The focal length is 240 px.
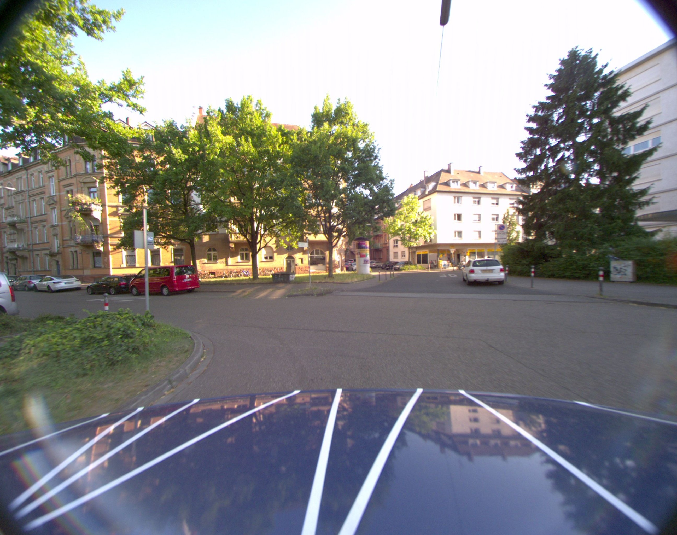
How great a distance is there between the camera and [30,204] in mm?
32142

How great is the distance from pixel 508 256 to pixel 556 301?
11.7m

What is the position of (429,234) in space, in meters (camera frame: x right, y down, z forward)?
(13.68, -5.40, 36.16)

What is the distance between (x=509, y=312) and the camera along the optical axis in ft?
23.3

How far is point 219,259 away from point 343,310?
2715 cm

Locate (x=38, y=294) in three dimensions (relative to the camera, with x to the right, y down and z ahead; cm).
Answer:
(-2478, 203, 1957)

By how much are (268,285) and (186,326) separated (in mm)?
11566

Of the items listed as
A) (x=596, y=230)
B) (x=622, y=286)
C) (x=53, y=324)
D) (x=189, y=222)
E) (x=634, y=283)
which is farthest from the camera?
(x=189, y=222)

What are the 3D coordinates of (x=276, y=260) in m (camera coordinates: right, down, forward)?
(-8.55, -1.26, 32.02)

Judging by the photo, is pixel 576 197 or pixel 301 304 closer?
pixel 301 304

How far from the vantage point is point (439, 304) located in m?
8.62

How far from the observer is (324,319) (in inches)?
288

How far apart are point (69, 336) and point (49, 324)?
4953 millimetres

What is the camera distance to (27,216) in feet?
106

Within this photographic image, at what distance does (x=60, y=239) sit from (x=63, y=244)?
856 mm

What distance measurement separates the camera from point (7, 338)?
5.93 m

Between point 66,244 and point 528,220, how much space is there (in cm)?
4840

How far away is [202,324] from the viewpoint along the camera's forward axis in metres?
7.33

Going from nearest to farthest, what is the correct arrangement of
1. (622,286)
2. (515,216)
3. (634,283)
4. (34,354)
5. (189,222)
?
(34,354)
(622,286)
(634,283)
(189,222)
(515,216)

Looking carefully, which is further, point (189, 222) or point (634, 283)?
point (189, 222)

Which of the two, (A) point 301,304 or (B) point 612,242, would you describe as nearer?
(A) point 301,304

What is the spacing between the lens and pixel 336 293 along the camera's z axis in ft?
41.7

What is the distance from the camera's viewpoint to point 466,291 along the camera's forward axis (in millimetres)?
10954
